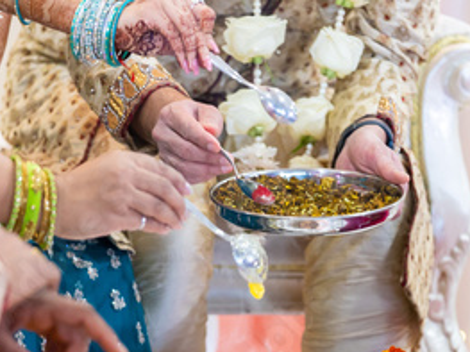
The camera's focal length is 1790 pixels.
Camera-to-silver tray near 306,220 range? I'd estimate 1.89 meters.
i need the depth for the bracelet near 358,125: Close to 2.12 meters.
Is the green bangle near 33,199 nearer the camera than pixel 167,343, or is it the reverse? The green bangle near 33,199 is closer.
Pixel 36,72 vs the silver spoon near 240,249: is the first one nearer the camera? No
